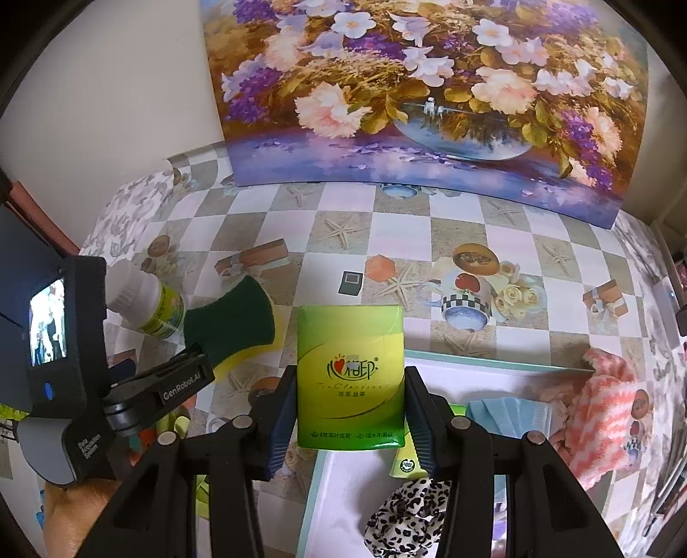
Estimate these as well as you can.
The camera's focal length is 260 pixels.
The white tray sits 18 cm from the camera.
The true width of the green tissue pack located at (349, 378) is 4 cm.
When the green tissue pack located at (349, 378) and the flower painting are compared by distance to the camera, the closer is the green tissue pack.
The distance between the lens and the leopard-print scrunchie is 13 cm.
